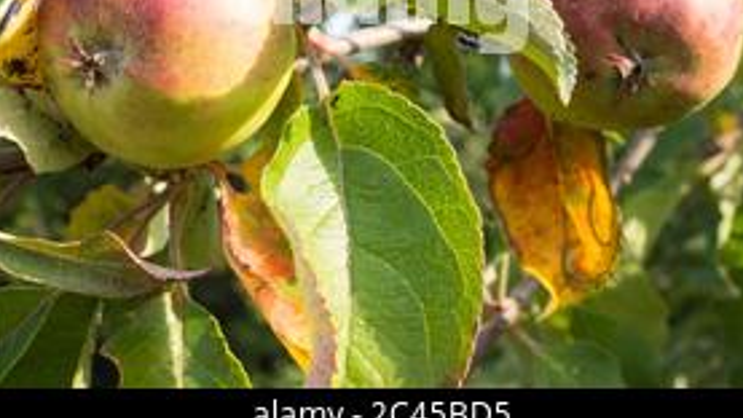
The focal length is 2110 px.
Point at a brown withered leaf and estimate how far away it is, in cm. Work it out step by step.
Position in the image: (553, 202)
Edge pixels: (521, 103), (583, 296)
Size in pixels = sqrt((583 - 521)**2 + (296 - 103)**2) = 203 px
Real size ~ 5.5 cm
Distance from the camera = focal length * real size / size in pixels = 2110 * 5.5 / 203 = 57.2 cm
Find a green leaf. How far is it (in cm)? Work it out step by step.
Position in the image: (382, 237)
Edge pixels: (339, 89), (427, 384)
Size in pixels = sqrt((427 - 339)**2 + (384 - 89)**2) = 308 px
Real size ~ 7.0 cm
Distance from the camera = focal length * real size / size in pixels = 2110 * 7.0 / 308 = 48.0 cm
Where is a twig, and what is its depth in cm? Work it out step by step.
Position in the image: (368, 36)
Edge pixels: (312, 46), (430, 25)
Size in pixels = sqrt((430 - 312)**2 + (46 - 25)**2) = 120 px
Real size ~ 3.2 cm
Distance from the camera = focal length * real size / size in pixels = 2110 * 3.2 / 120 = 56.3 cm
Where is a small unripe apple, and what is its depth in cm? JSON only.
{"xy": [164, 36], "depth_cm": 48.9}
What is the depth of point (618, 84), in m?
0.54
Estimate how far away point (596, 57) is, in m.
0.54
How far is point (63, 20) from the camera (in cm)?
50.0
